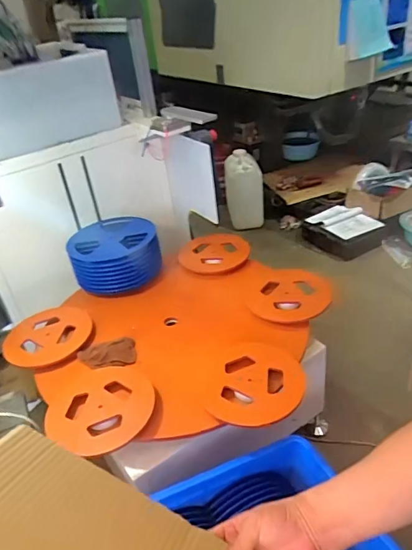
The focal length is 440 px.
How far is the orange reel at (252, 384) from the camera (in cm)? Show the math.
Opposite edges: (206, 384), (306, 384)
Real span ≈ 25.7 cm
Span in pixels = 306 - 206 = 100 px
Depth = focal length × real span / span in pixels = 440 × 25.7 / 100 = 113.1 cm
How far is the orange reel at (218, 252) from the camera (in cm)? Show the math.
Opposite edges: (178, 258), (250, 251)
Real span ≈ 27.1 cm
Span in pixels = √((250 - 178)² + (258 - 251)²) = 72 px
Depth = focal length × real span / span in pixels = 440 × 27.1 / 72 = 165.6 cm
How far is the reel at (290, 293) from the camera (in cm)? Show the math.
Opposite edges: (249, 297), (333, 297)
Real span ≈ 26.9 cm
Span in pixels = 333 - 249 = 84 px
Depth = focal length × real span / span in pixels = 440 × 26.9 / 84 = 140.9 cm
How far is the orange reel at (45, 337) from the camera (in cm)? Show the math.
Opposite edges: (5, 358), (91, 318)
Real span ≈ 29.9 cm
Span in pixels = √((91 - 5)² + (358 - 318)²) = 95 px
Depth = focal length × real span / span in pixels = 440 × 29.9 / 95 = 138.5 cm
